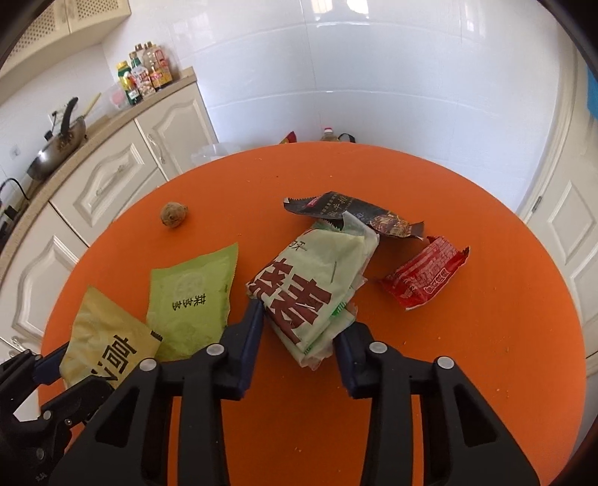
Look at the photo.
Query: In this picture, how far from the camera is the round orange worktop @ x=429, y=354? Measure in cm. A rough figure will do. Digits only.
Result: 10
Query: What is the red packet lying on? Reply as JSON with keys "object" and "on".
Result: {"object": "red packet", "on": "orange table"}
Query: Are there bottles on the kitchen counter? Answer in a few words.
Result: Yes, several bottles.
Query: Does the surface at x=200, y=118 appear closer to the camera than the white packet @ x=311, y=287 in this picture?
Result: Nope
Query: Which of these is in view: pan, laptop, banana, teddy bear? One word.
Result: Pan
